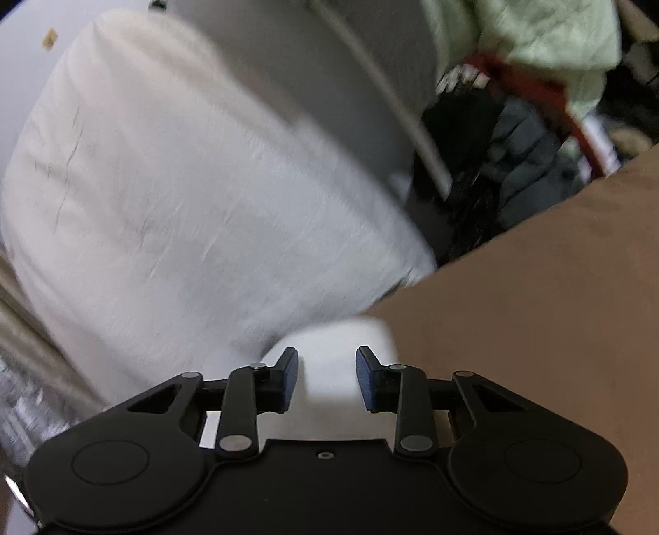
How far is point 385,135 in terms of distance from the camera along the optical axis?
0.471 m

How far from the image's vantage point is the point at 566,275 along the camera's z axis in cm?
15.3

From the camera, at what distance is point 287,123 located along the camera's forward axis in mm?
398

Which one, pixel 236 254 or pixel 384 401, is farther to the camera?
pixel 236 254

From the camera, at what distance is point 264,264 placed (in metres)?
0.435

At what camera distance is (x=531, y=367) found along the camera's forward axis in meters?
0.136

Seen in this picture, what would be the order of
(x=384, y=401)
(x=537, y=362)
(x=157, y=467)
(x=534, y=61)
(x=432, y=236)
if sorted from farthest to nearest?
(x=432, y=236), (x=534, y=61), (x=537, y=362), (x=384, y=401), (x=157, y=467)

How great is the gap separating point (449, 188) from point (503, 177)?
9.8 cm

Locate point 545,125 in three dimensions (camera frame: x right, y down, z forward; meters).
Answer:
(0.346, -0.256, 0.366)

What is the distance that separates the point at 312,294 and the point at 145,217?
283 millimetres

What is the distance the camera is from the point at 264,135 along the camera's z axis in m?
0.372

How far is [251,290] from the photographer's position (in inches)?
17.79

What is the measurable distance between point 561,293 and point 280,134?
1.223 ft

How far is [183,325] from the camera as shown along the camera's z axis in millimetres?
481

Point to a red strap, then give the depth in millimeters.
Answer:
(536, 91), 354 millimeters

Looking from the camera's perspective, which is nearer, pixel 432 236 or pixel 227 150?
pixel 227 150

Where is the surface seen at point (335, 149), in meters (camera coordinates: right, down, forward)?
(0.008, -0.208, 0.451)

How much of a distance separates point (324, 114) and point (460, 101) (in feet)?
0.727

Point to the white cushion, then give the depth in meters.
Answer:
[185, 184], 0.389 meters
